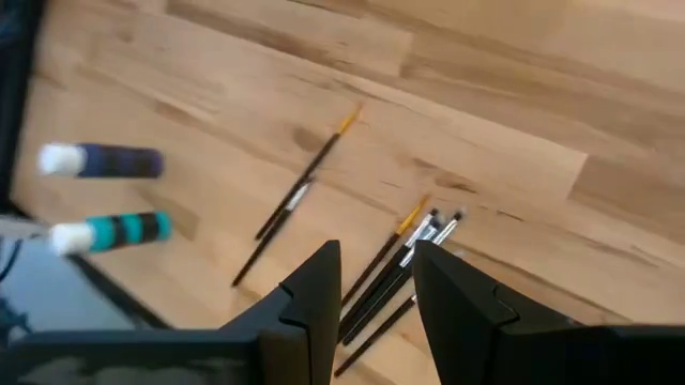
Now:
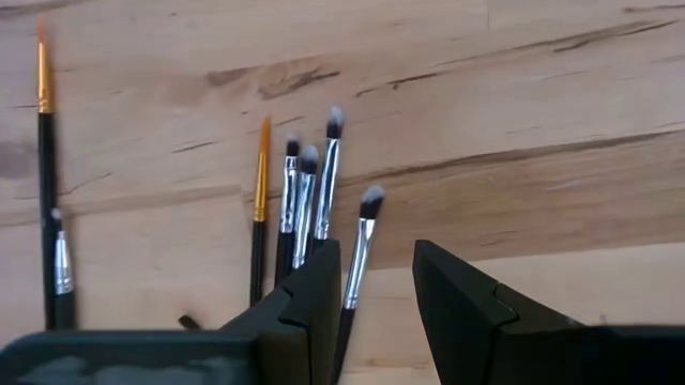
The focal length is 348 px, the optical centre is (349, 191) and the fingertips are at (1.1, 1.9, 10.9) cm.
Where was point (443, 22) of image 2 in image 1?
[540, 200]
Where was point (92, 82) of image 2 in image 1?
[367, 133]
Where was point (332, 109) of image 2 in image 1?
[463, 206]
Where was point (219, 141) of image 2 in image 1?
[403, 189]
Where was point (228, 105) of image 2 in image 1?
[417, 176]
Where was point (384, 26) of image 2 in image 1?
[510, 185]
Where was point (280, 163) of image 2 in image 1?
[424, 215]
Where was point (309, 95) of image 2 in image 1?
[456, 194]
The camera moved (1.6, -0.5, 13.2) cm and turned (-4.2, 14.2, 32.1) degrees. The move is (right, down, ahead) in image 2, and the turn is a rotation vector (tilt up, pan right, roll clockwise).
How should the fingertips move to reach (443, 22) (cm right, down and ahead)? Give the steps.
In image 1: (540, 200)
Lens distortion: small
Without the rotation = (540, 200) rotated by (4.2, -14.2, -32.1) degrees = (416, 104)
Parallax in y = 104 - 22 = 82 px
Pixels from centre = 104 - 191 = -87 px
Depth = (focal length · move down - pixels from centre · move ahead) / parallax = (348 · (-0.5) - (-87) · 13.2) / 82 = (-174 - (-1148.4)) / 82 = 974.4 / 82 = 11.9 cm
Right of the camera = (x - centre x) · depth / focal length = (443 - 349) · 11.9 / 348 = 3.2 cm
Down from the camera = (y - centre y) · depth / focal length = (22 - 191) · 11.9 / 348 = -5.8 cm
Offset = (right, down, depth) - fingertips = (3.2, -5.8, 11.9) - (1.1, 1.9, 10.9) = (2.1, -7.7, 1.0) cm
Between the fingers? no
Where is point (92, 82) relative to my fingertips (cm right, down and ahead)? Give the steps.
In image 1: (367, 133)
Lens distortion: small
Without the rotation = (367, 133) rotated by (4.2, -14.2, -32.1) degrees = (241, 129)
Parallax in x = 241 - 92 = 149 px
Pixels from centre = 241 - 349 = -108 px
Depth = (focal length · move right - pixels from centre · move ahead) / parallax = (348 · 1.6 - (-108) · 13.2) / 149 = (556.8 - (-1425.6)) / 149 = 1982.4 / 149 = 13.3 cm
Right of the camera = (x - centre x) · depth / focal length = (92 - 349) · 13.3 / 348 = -9.8 cm
Down from the camera = (y - centre y) · depth / focal length = (82 - 191) · 13.3 / 348 = -4.2 cm
Offset = (right, down, depth) - fingertips = (-9.8, -4.2, 13.3) - (1.1, 1.9, 10.9) = (-10.9, -6.1, 2.4) cm
Between the fingers? no
